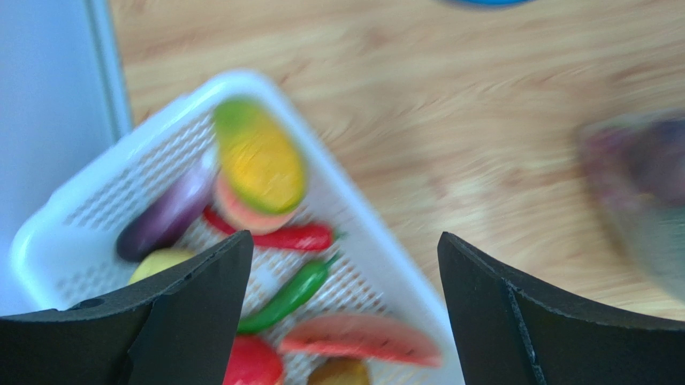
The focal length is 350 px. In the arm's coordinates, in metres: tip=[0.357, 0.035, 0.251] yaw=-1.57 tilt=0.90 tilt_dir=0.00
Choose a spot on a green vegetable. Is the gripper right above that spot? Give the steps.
Green vegetable: at (301, 287)
Going straight down, the gripper lands at: (348, 222)
Gap right in the image: about -0.049 m
Gap up in the image: about -0.072 m
Image right, in the arm's axes = (cos(yaw), sin(yaw)) = (cos(-1.57), sin(-1.57)) = (0.001, -1.000)
Image up, in the arm's axes = (-sin(yaw), cos(yaw)) = (1.000, 0.001)
Move = gap right * image right + gap up * image up = -0.049 * (0.001, -1.000) + (-0.072) * (1.000, 0.001) = (-0.072, 0.049) m
Target = tip + move = (0.357, 0.035) + (-0.072, 0.049) = (0.285, 0.084) m
Length of the move = sqrt((-0.072)^2 + 0.049^2) = 0.087 m
Lined up (within 0.02 m)? 0.087 >= 0.02, so no
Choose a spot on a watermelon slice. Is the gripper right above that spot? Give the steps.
Watermelon slice: at (355, 336)
Going straight down, the gripper lands at: (348, 222)
Gap right in the image: about 0.007 m
Gap up in the image: about -0.110 m
Image right, in the arm's axes = (cos(yaw), sin(yaw)) = (cos(-1.57), sin(-1.57)) = (0.001, -1.000)
Image up, in the arm's axes = (-sin(yaw), cos(yaw)) = (1.000, 0.001)
Move = gap right * image right + gap up * image up = 0.007 * (0.001, -1.000) + (-0.110) * (1.000, 0.001) = (-0.110, -0.007) m
Target = tip + move = (0.357, 0.035) + (-0.110, -0.007) = (0.247, 0.028) m
Length of the move = sqrt((-0.110)^2 + (-0.007)^2) = 0.110 m
Lined up (within 0.02 m)? 0.110 >= 0.02, so no
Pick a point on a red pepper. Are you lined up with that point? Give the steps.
Red pepper: at (312, 237)
Going straight down, the gripper lands at: (348, 222)
Gap right in the image: about -0.037 m
Gap up in the image: about -0.018 m
Image right, in the arm's axes = (cos(yaw), sin(yaw)) = (cos(-1.57), sin(-1.57)) = (0.001, -1.000)
Image up, in the arm's axes = (-sin(yaw), cos(yaw)) = (1.000, 0.001)
Move = gap right * image right + gap up * image up = -0.037 * (0.001, -1.000) + (-0.018) * (1.000, 0.001) = (-0.018, 0.037) m
Target = tip + move = (0.357, 0.035) + (-0.018, 0.037) = (0.339, 0.072) m
Length of the move = sqrt((-0.018)^2 + 0.037^2) = 0.041 m
Lined up (within 0.02 m)? 0.041 >= 0.02, so no
